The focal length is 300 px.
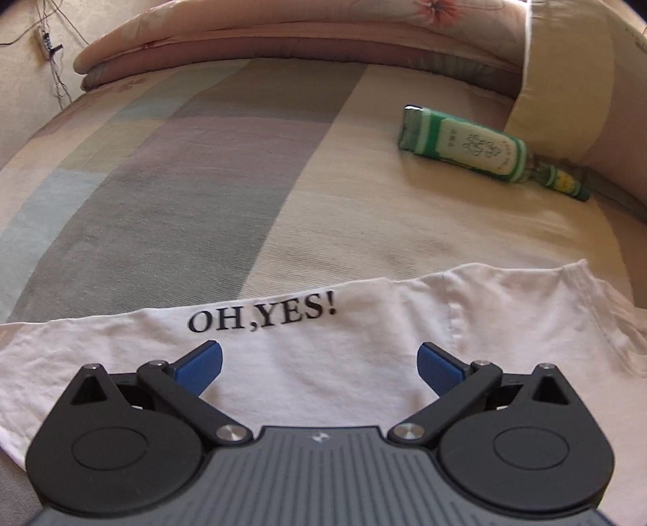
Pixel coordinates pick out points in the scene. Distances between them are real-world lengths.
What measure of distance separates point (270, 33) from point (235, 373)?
0.61m

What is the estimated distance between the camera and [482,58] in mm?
375

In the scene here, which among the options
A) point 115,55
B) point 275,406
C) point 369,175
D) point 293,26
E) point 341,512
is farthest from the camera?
point 115,55

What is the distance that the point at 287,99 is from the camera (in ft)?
1.18

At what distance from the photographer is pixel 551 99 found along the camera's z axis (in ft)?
0.74

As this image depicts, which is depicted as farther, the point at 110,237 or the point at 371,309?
the point at 110,237

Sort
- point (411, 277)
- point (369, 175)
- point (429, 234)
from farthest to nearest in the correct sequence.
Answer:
point (369, 175) → point (429, 234) → point (411, 277)

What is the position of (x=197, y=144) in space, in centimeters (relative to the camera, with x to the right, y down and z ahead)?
(-13.8, -14.5, 30.0)

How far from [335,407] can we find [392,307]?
0.07m

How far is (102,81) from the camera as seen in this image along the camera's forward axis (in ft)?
1.98

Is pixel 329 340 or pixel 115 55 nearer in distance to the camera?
pixel 329 340

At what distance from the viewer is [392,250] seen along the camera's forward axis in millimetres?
207

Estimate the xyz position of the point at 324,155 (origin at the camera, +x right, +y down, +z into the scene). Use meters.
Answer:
(0.005, -0.113, 0.274)

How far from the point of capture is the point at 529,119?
254 millimetres

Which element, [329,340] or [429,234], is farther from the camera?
[429,234]

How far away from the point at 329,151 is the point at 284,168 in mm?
51

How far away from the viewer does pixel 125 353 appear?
161mm

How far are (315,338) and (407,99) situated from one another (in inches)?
14.32

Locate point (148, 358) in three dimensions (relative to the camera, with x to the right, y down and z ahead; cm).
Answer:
(-10.6, 5.3, 16.0)

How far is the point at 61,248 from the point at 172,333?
7.44 inches

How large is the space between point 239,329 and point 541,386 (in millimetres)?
155

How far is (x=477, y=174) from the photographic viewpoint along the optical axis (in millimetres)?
264

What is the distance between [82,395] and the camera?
2.53 inches
